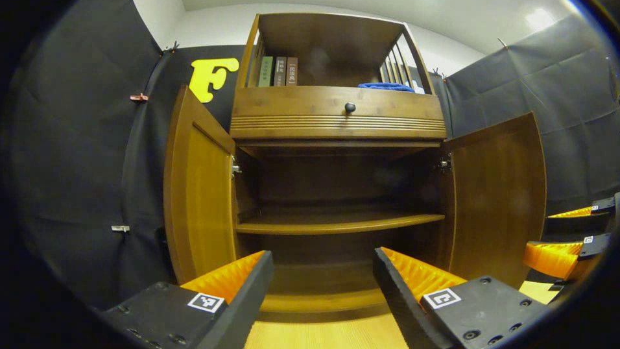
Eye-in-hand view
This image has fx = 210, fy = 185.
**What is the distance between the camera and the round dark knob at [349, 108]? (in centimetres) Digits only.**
45.4

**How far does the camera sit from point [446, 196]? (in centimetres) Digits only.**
46.2

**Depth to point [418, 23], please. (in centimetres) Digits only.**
160.5

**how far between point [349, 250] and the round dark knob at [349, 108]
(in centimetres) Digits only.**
62.3

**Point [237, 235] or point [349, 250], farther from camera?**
point [349, 250]

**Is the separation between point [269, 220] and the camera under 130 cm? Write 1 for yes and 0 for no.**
1

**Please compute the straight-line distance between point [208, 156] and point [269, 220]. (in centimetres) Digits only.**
29.4

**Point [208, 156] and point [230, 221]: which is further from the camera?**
point [230, 221]

